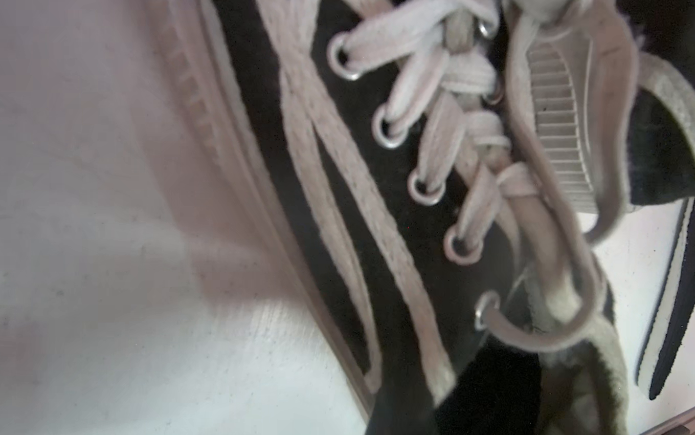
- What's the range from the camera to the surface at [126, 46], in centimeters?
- about 9.0 centimeters
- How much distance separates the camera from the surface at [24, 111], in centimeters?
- about 8.6 centimeters
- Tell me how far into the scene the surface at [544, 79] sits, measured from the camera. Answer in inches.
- about 3.5 inches
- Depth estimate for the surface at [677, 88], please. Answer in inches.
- about 3.6 inches
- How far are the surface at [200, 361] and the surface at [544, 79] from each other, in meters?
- about 0.132 meters
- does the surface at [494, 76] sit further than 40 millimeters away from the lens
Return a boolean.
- true
